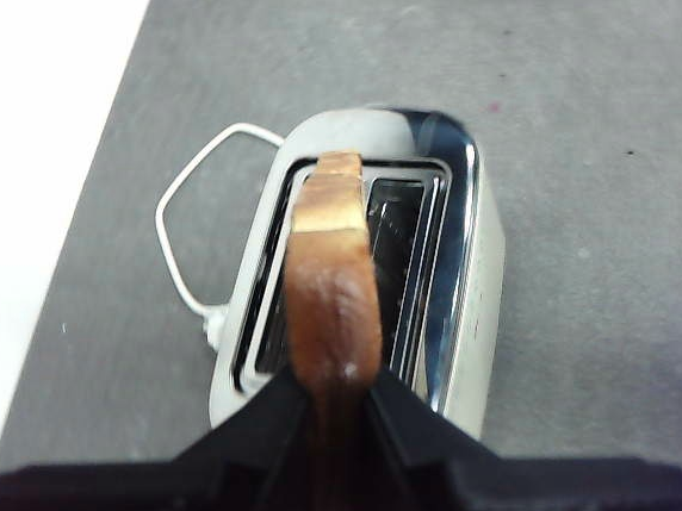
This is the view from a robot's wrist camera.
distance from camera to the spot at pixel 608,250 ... 46 cm
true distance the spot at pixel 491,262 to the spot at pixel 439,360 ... 13 cm
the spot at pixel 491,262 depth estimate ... 41 cm
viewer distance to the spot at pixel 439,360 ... 30 cm
